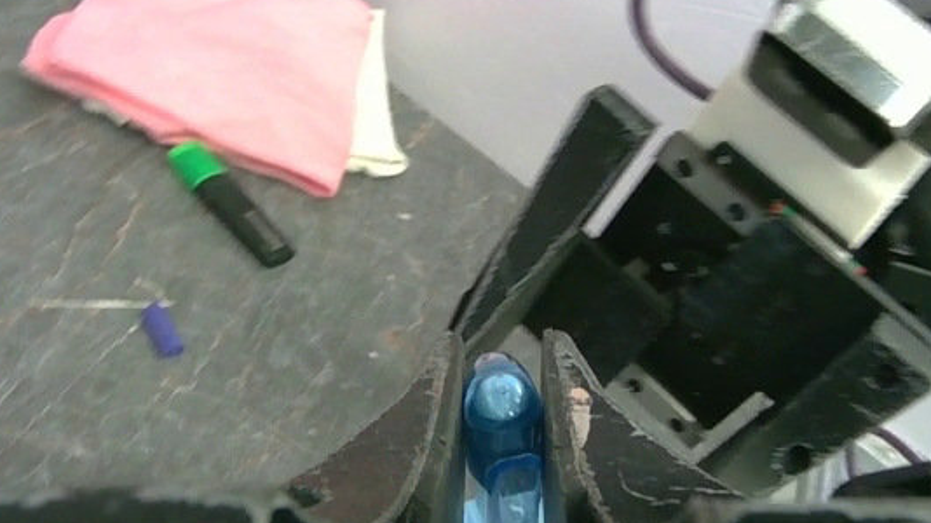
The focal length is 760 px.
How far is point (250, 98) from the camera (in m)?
0.541
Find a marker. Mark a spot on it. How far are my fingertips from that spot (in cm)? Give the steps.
Where the fingertips would meet: pixel (505, 349), depth ≈ 14.9 cm
Marker: pixel (197, 166), depth ≈ 49.2 cm
Ahead = object depth - fingertip depth = 49.2 - 14.9 = 34.3 cm
Right of the fingertips ≈ -20.6 cm
Down from the fingertips ≈ -7.7 cm
Distance = sqrt(ahead^2 + right^2 + down^2) = sqrt(34.3^2 + (-20.6)^2 + (-7.7)^2) = 40.7 cm
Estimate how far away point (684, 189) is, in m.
0.221
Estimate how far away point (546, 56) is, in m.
0.683
